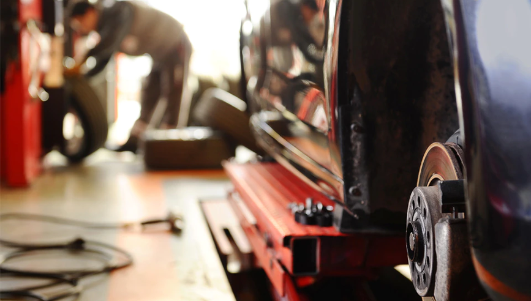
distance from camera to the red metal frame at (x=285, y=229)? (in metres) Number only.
2.47
